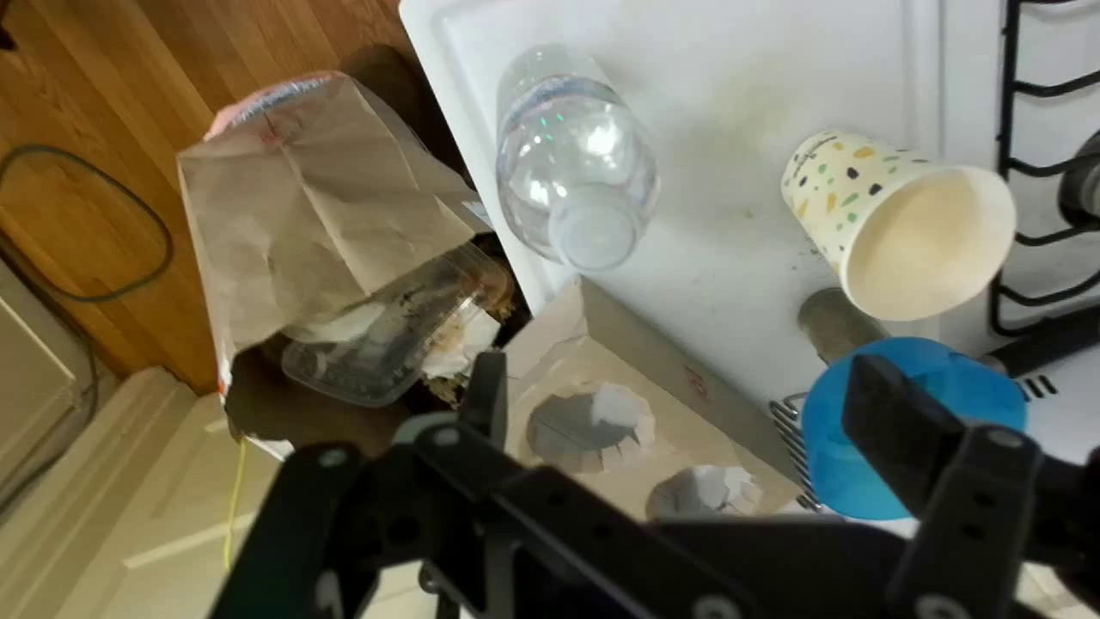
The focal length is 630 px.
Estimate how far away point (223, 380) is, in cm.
52.2
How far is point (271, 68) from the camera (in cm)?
121.1
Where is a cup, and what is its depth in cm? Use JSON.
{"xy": [907, 217], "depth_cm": 37.5}
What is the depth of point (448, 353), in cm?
70.3
